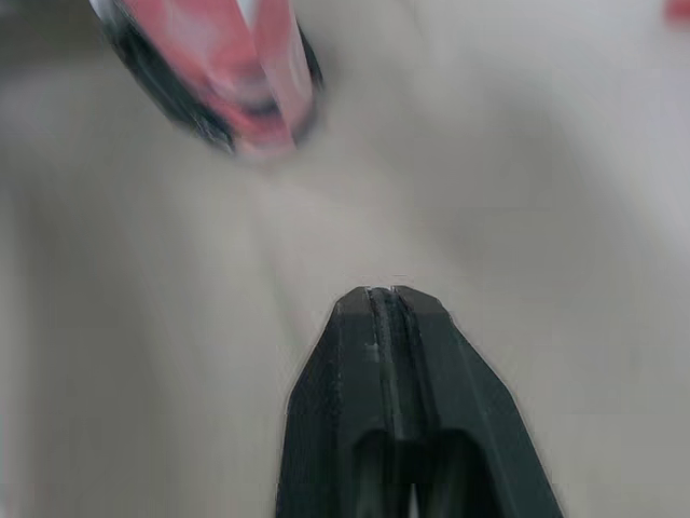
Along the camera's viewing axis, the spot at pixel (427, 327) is 7.0cm out.
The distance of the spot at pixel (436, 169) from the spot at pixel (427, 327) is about 13.6cm.
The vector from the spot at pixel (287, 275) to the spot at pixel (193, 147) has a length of 8.9cm.
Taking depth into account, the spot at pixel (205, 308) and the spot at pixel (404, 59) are 16.0cm apart.
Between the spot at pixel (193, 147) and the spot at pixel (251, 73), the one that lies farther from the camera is the spot at pixel (193, 147).
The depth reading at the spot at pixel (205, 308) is 17.8cm.
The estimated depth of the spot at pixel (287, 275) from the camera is 18.0cm.
